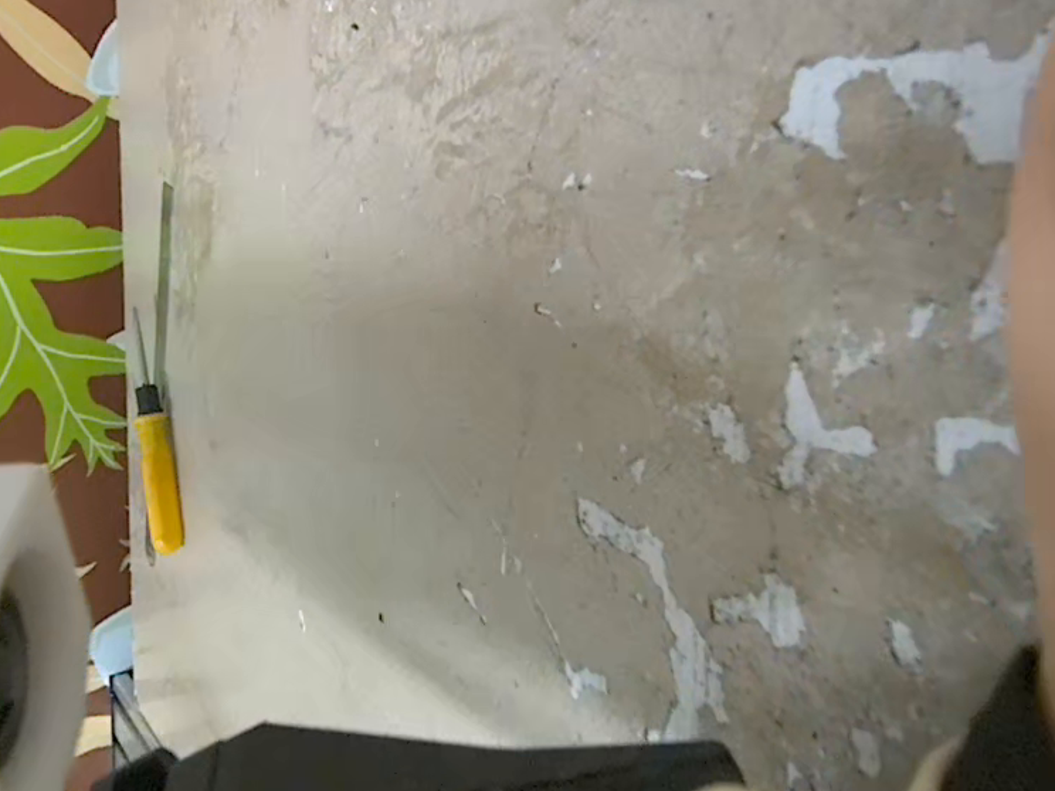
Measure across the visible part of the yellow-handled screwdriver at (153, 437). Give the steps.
True size: about 14.8 cm
Endpoints: (136, 316), (170, 554)
Apparent size = sqrt((170 - 136)^2 + (554 - 316)^2) = 240 px
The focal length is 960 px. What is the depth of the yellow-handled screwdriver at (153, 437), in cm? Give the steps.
Depth = focal length * true size / apparent size = 960 * 14.8 / 240 = 59.2 cm
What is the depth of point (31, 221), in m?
0.65
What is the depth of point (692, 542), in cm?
21.2
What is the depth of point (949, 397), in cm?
16.1
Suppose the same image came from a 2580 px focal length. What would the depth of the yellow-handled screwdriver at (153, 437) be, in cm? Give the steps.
Depth = focal length * true size / apparent size = 2580 * 14.8 / 240 = 159.1 cm
